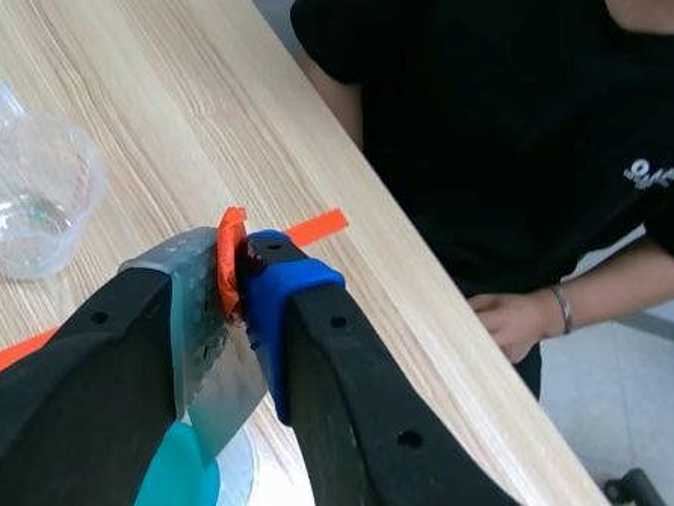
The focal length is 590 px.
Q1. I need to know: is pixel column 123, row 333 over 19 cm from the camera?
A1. no

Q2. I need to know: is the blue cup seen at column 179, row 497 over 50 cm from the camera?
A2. no

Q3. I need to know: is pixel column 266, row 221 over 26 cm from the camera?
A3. yes

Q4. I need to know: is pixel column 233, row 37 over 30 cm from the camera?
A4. yes

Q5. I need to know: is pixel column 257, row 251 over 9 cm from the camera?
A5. yes

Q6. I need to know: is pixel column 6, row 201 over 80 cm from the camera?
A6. no

